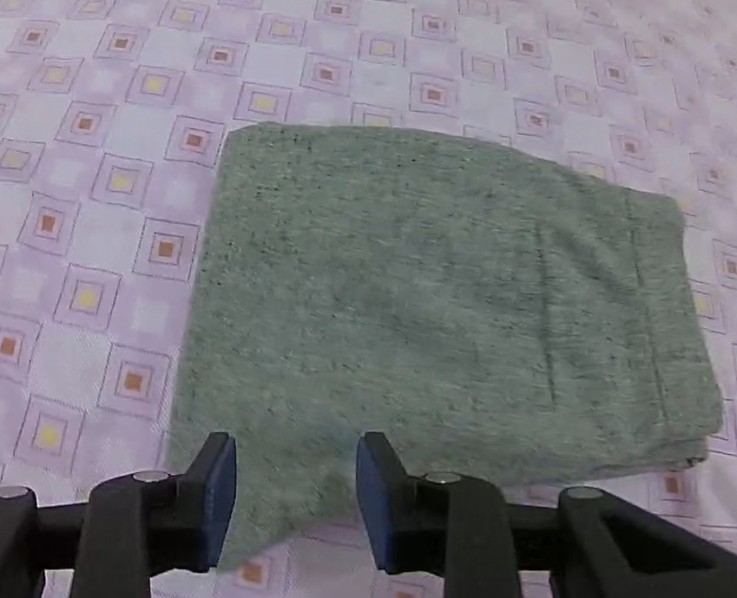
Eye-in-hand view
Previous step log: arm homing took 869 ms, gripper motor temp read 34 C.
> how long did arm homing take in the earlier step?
869 ms
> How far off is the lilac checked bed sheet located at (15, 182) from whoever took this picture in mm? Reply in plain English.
The range from the camera to the lilac checked bed sheet located at (15, 182) is 302 mm.
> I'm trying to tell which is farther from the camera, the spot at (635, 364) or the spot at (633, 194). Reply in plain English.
Of the spot at (635, 364) and the spot at (633, 194), the more distant from the viewpoint is the spot at (633, 194).
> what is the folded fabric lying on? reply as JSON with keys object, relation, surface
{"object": "folded green-grey cloth", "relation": "on", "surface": "lilac and white sheet with a square pattern"}
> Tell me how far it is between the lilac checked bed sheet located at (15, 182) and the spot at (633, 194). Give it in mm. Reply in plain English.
The lilac checked bed sheet located at (15, 182) and the spot at (633, 194) sit about 334 mm from each other.
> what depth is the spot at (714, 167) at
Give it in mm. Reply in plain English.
The spot at (714, 167) sits 364 mm from the camera.
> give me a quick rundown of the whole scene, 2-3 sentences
A folded green-grey cloth lies on a lilac and white sheet printed with small squares, some with orange-brown centres and some with yellow. Two dark gripper fingers reach in from the bottom edge, over the lower part of the cloth. No other loose items are in view.
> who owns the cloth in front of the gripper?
Can't tell from the photo.
